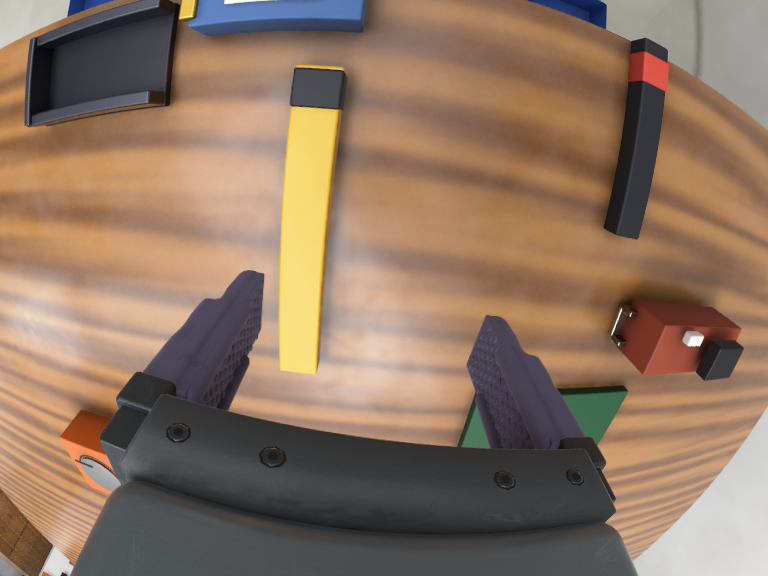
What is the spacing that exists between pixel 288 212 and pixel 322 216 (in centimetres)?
2.2

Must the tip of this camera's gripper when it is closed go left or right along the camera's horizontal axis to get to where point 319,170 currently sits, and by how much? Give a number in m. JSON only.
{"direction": "left", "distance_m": 0.034}

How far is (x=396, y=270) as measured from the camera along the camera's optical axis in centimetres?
26.1

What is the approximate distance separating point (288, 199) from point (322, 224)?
27 mm

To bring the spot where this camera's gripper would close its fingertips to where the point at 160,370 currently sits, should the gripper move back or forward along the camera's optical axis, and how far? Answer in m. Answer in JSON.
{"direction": "back", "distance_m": 0.076}

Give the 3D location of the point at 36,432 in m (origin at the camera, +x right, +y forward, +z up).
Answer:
(-0.569, 0.355, -0.236)

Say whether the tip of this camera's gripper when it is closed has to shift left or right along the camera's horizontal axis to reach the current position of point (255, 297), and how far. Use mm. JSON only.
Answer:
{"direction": "left", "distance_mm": 44}

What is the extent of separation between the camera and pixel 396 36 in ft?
0.635

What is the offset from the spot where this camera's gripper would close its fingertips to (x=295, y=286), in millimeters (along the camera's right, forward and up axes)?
(-55, 87, 16)

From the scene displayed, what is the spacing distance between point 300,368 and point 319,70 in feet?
0.690

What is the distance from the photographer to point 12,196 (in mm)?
213

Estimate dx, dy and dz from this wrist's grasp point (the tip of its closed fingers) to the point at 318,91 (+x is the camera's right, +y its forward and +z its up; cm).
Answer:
(-3.3, 3.4, 13.0)

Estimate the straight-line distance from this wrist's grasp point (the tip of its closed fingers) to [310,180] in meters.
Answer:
0.108

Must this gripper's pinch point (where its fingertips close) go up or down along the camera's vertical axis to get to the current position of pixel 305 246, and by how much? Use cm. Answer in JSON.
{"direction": "up", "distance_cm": 4.2}

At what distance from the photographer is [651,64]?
17.6 centimetres

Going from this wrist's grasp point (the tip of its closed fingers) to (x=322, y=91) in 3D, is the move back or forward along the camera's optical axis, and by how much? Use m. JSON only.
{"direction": "forward", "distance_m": 0.034}

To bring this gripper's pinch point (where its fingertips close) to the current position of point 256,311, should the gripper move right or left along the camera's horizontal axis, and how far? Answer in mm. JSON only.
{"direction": "left", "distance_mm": 45}

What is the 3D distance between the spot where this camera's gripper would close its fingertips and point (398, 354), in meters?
0.145

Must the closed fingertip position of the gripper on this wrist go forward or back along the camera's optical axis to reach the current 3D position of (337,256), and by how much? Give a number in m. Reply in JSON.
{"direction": "forward", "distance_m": 0.103}

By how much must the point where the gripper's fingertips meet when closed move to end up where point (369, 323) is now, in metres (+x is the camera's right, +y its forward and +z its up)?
(-0.006, 0.126, -0.013)
